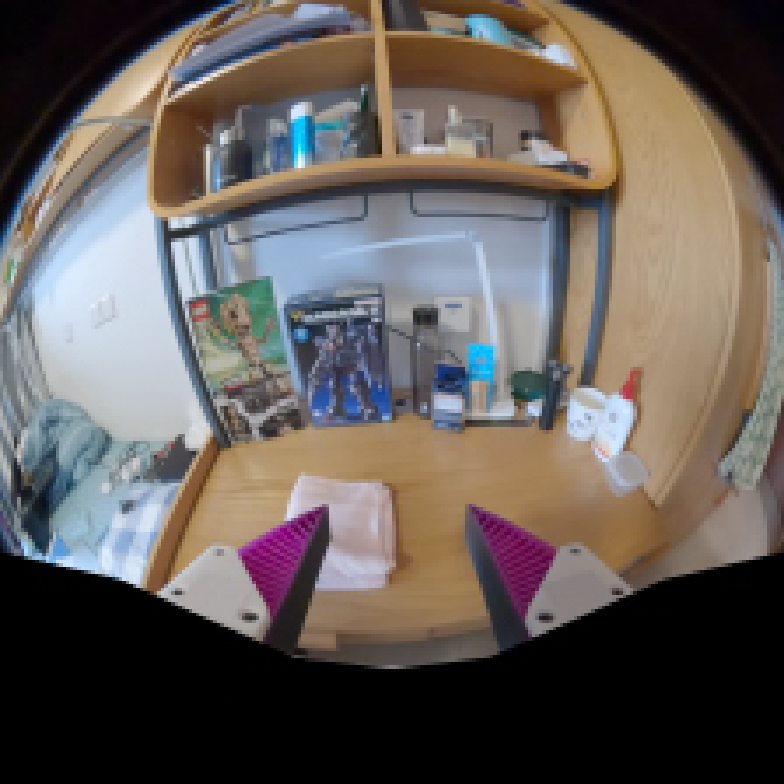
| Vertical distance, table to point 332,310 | 11.4 inches |
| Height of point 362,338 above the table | 8.9 inches |
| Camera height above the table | 17.6 inches |
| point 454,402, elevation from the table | 3.2 inches |
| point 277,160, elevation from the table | 23.3 inches |
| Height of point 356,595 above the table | 0.0 inches |
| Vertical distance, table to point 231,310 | 12.7 inches |
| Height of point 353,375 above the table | 5.6 inches |
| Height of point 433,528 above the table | 0.0 inches |
